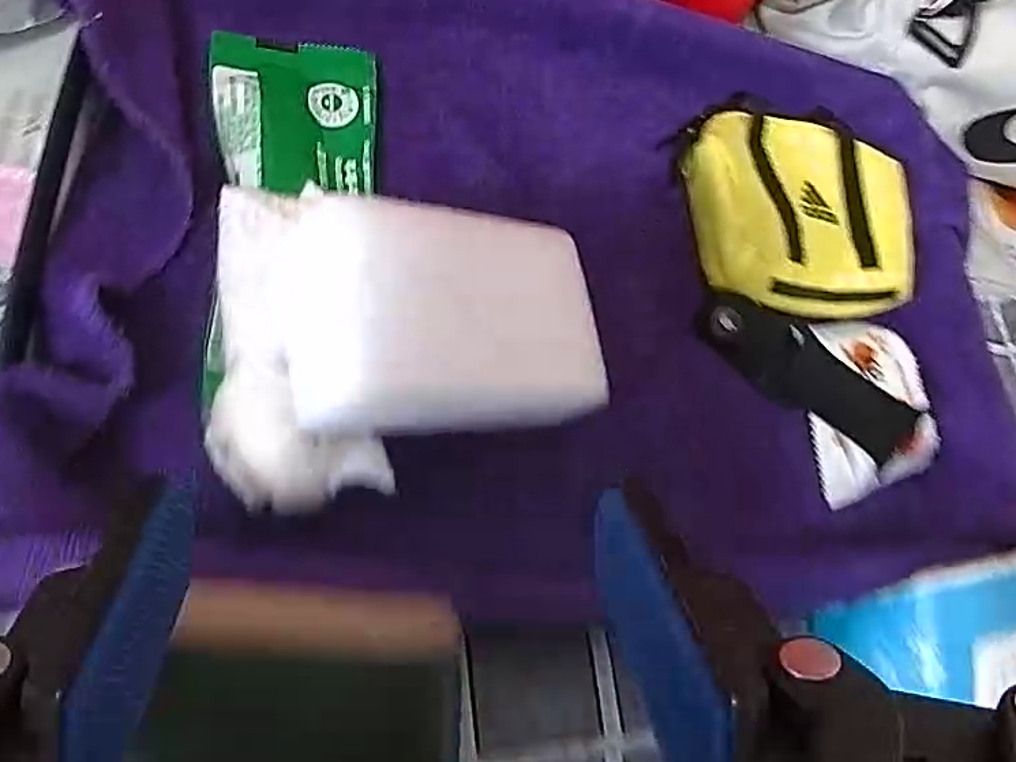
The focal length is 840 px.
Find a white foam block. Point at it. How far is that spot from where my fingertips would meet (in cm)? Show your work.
Where the fingertips would meet: at (392, 500), depth ≈ 13.1 cm
White foam block: at (426, 315), depth ≈ 19.3 cm
Ahead = object depth − fingertip depth = 19.3 − 13.1 = 6.2 cm
Right of the fingertips ≈ 0.8 cm
Down from the fingertips ≈ -2.7 cm
Straight-line distance = √(ahead² + right² + down²) = √(6.2² + 0.8² + (-2.7)²) = 6.8 cm
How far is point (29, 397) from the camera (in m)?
0.170
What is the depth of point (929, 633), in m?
0.181
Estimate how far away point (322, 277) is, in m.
0.190
